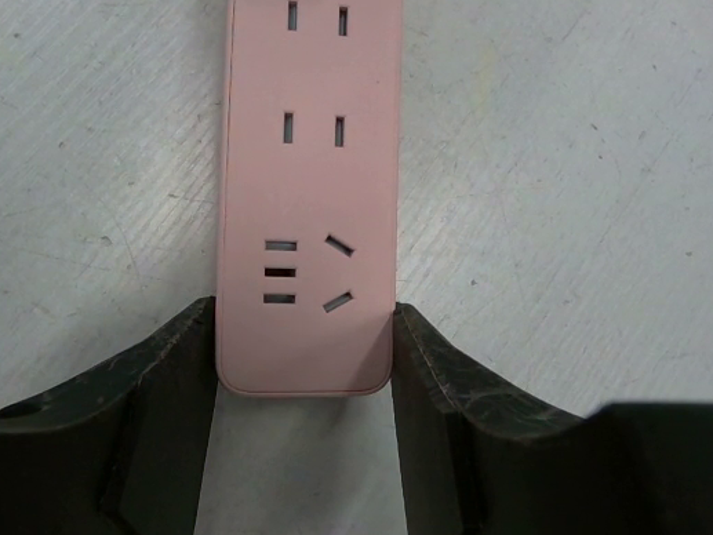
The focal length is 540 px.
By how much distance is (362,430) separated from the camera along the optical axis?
0.164 m

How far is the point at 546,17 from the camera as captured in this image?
7.25 inches

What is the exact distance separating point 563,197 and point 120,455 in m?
0.160

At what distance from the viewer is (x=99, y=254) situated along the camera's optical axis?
0.468ft

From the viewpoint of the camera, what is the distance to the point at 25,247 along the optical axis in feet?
0.451

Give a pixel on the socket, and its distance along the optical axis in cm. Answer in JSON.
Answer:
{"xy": [312, 167], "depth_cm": 13.1}

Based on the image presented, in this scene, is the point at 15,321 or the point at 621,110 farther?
the point at 621,110

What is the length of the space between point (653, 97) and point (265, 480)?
0.185 metres

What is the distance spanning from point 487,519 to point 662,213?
171mm

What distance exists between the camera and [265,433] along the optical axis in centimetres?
15.6

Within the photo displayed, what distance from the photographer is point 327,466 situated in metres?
0.161

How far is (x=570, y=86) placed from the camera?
0.612 ft

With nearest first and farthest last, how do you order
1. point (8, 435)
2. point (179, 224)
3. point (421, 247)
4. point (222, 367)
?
point (8, 435) → point (222, 367) → point (179, 224) → point (421, 247)

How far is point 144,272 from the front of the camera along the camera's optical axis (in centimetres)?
14.6

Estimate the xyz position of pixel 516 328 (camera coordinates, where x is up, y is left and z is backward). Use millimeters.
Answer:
(-20, -52, -180)

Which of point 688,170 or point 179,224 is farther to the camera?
point 688,170

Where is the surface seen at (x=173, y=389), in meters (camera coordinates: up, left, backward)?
(-0.022, 0.033, -0.097)
